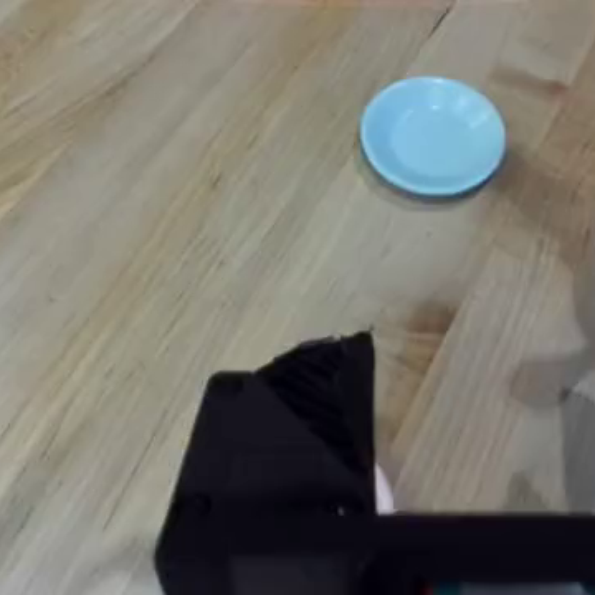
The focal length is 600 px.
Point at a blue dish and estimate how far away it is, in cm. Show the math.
Location: (433, 126)
Edges: (361, 137), (504, 137)
Span in pixels = 504 - 361 = 143 px
Physical span ≈ 7.9 cm
Distance = focal length · physical span / span in pixels = 600 · 7.9 / 143 = 33.1 cm
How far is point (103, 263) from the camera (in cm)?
30.2
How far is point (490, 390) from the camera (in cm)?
28.5
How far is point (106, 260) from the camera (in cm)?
30.3
